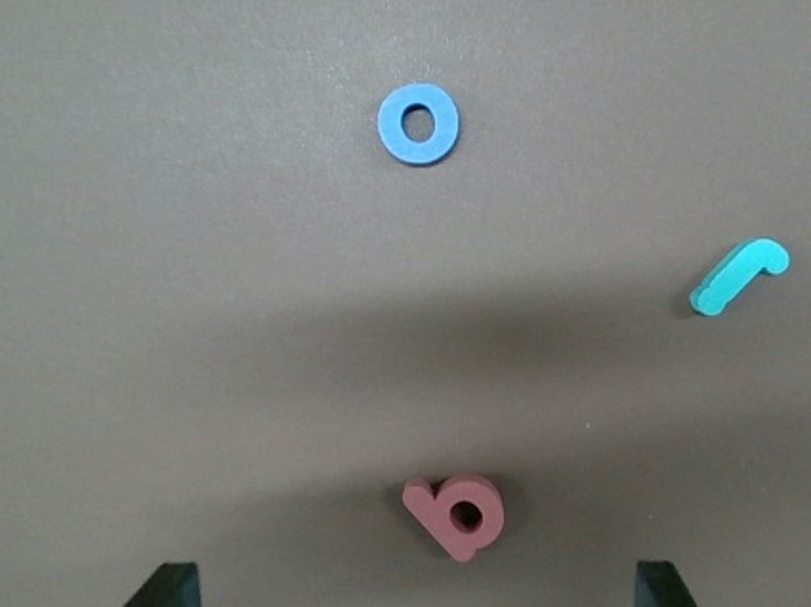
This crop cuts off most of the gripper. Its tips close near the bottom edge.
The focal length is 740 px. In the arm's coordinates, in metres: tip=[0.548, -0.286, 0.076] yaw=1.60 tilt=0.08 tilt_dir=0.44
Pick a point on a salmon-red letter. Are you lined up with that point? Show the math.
Salmon-red letter: at (457, 514)
Spot straight below the gripper: (427, 446)
Gap right in the image ≈ 0.009 m
Gap up in the image ≈ -0.024 m
Image right, in the arm's axes = (cos(yaw), sin(yaw)) = (cos(1.60), sin(1.60)) = (-0.029, 1.000)
Image up, in the arm's axes = (-sin(yaw), cos(yaw)) = (-1.000, -0.029)
Move = gap right × image right + gap up × image up = 0.009 × (-0.029, 1.000) + (-0.024) × (-1.000, -0.029) = (0.024, 0.010) m
Goal = tip + move = (0.548, -0.286) + (0.024, 0.010) = (0.572, -0.276) m
Length of the move = √(0.024² + 0.010²) = 0.026 m
Lined up (within 0.02 m)? 0.026 ≥ 0.02, so no
